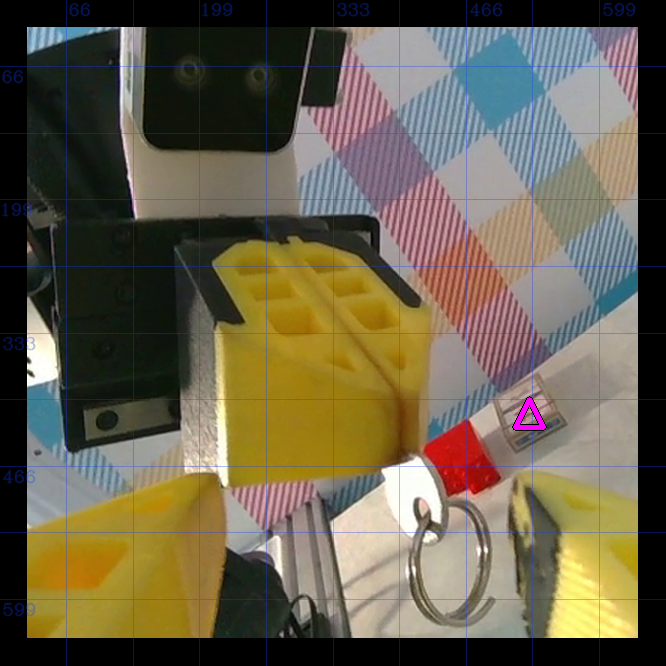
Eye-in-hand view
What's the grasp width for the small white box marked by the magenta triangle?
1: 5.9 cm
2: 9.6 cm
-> 1
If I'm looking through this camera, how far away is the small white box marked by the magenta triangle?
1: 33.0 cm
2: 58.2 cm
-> 2
